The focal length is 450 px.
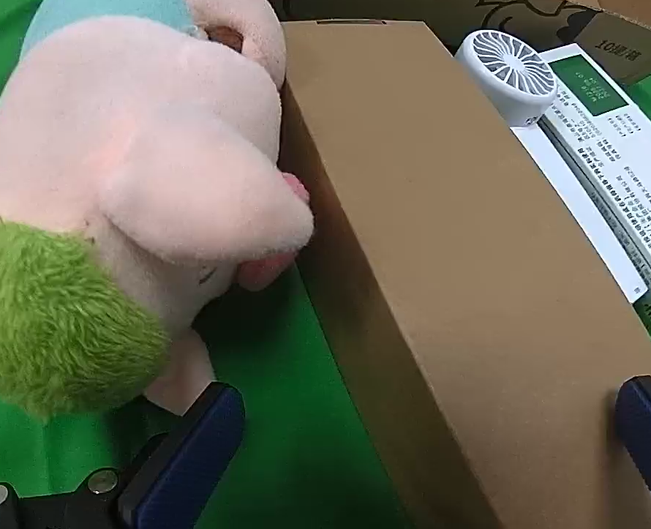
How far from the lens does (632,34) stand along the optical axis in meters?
0.223

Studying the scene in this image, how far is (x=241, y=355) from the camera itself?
0.526 ft

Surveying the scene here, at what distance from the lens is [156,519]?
0.225 ft

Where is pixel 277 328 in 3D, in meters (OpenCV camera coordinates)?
(-0.018, 0.024, 0.168)

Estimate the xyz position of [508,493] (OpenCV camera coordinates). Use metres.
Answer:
(0.042, 0.058, 0.096)

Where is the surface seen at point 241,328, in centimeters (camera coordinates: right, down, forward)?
(-3.2, 2.3, 16.6)

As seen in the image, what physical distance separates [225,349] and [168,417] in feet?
0.109

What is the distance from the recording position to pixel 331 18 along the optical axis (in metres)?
0.229

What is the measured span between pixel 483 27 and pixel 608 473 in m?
0.243

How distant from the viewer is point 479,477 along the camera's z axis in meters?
0.098

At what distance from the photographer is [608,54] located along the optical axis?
246mm

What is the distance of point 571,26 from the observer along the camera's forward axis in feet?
0.730

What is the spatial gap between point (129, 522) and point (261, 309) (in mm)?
111

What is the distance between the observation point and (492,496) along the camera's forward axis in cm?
9.5

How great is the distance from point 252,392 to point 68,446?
72 mm

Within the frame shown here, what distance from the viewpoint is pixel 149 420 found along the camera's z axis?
140 millimetres
